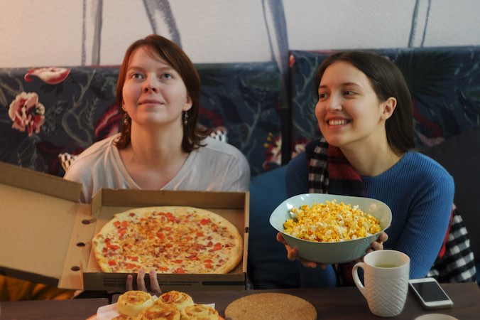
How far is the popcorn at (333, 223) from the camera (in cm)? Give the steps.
Edges: (285, 233), (378, 218)
Real span across the line of sight ≈ 23.5 cm
Span in pixels = √((378 − 285)² + (233 − 218)²) = 94 px
Focal length ≈ 630 px
Distance = focal length × real span ÷ span in pixels = 630 × 23.5 ÷ 94 = 157.5 cm
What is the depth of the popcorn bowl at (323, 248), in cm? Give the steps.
Edges: (270, 216), (389, 227)
Real span across the line of sight ≈ 29.6 cm
Span in pixels = √((389 − 270)² + (227 − 216)²) = 120 px
Distance = focal length × real span ÷ span in pixels = 630 × 29.6 ÷ 120 = 155.4 cm
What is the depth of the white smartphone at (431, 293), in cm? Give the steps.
Edges: (409, 280), (452, 306)
Real span across the line of sight ≈ 11.9 cm
Span in pixels = √((452 − 409)² + (306 − 280)²) = 50 px
Distance = focal length × real span ÷ span in pixels = 630 × 11.9 ÷ 50 = 149.9 cm
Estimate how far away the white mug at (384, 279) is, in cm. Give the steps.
Edges: (380, 249), (380, 316)
Real span across the line of sight ≈ 14.8 cm
Span in pixels = 316 − 249 = 67 px
Distance = focal length × real span ÷ span in pixels = 630 × 14.8 ÷ 67 = 139.2 cm
